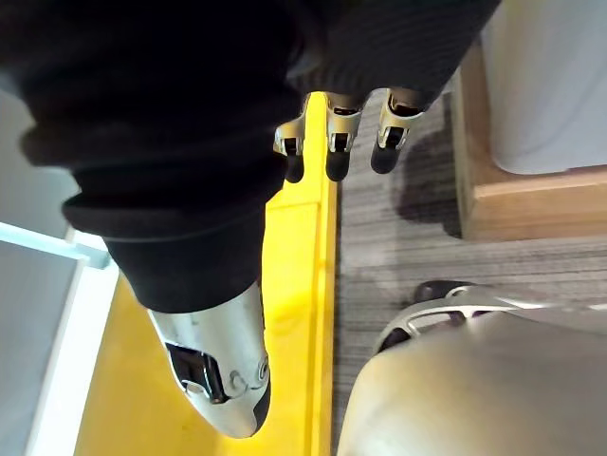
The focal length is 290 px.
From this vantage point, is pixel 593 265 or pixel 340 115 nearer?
pixel 340 115

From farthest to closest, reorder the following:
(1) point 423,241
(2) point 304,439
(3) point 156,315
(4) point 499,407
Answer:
(1) point 423,241 → (2) point 304,439 → (4) point 499,407 → (3) point 156,315

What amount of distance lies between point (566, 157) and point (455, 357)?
296mm

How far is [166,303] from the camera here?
6.5cm

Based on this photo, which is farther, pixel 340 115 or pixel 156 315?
pixel 340 115

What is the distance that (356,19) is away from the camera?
0.05m

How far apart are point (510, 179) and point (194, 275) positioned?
421 mm

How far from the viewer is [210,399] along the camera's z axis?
0.08 meters

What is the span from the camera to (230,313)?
0.230 feet

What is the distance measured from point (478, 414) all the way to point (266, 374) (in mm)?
88

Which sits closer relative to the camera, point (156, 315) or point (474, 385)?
point (156, 315)

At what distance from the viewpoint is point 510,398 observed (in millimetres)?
116

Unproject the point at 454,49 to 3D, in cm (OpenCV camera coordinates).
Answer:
(3.5, -4.2, 6.5)

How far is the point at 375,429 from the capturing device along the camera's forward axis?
12.8cm

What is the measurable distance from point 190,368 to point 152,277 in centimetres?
3.0

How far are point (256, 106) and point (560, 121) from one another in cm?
33.2

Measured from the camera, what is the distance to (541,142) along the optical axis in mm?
293

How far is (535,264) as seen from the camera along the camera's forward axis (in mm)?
473

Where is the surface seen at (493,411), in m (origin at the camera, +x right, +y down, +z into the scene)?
(0.077, 0.068, 0.113)

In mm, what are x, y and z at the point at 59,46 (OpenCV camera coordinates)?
(-30, -24, 36)

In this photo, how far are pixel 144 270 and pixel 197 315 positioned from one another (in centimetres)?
1.6

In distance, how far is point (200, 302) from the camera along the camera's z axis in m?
0.07

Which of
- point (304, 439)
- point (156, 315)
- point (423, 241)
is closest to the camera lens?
point (156, 315)
